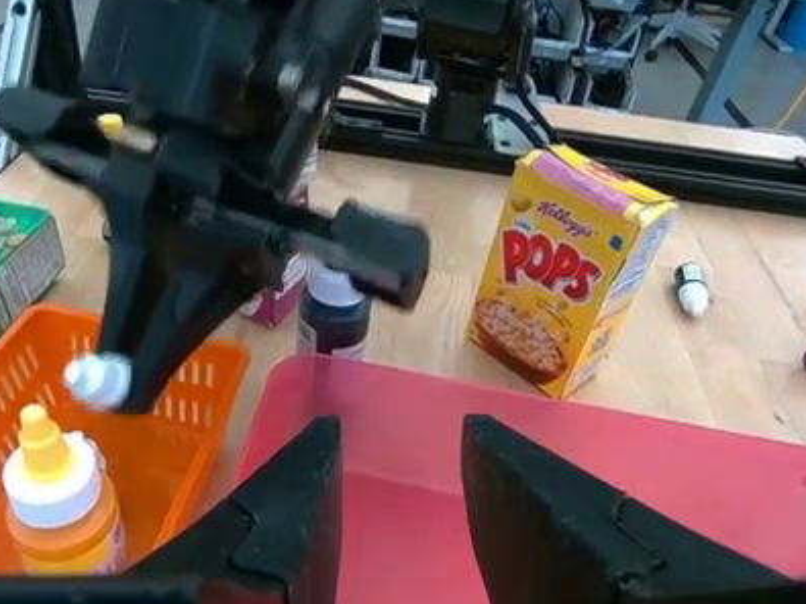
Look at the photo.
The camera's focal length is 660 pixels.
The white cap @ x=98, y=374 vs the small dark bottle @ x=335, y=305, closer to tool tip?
white cap

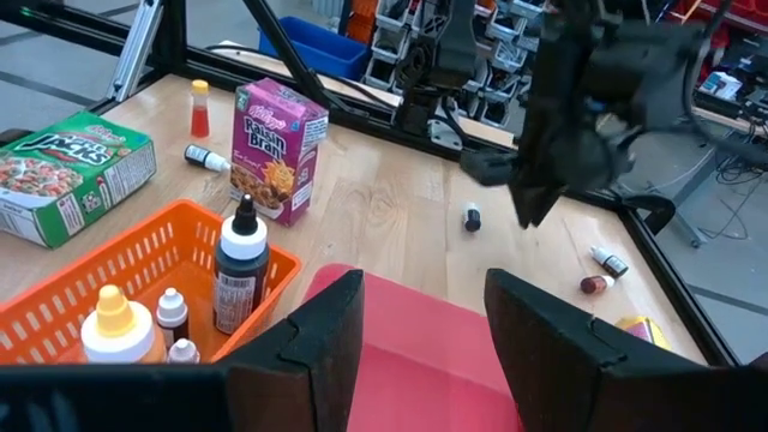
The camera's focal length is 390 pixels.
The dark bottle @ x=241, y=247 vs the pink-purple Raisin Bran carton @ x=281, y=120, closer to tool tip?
dark bottle

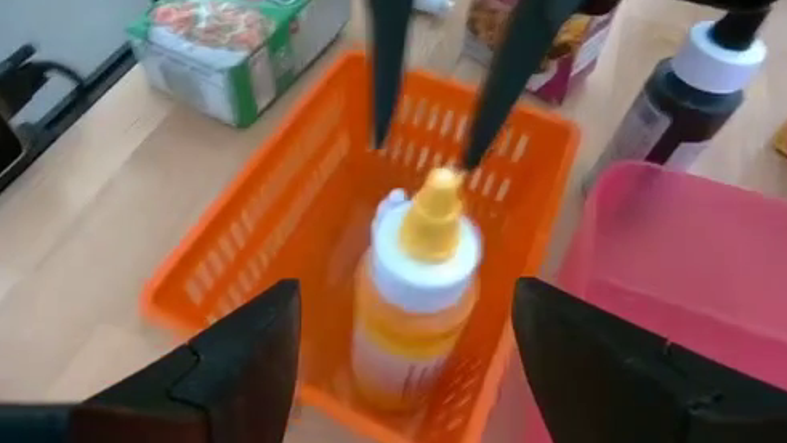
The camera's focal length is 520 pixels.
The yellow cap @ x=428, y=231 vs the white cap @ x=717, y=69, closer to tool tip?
yellow cap

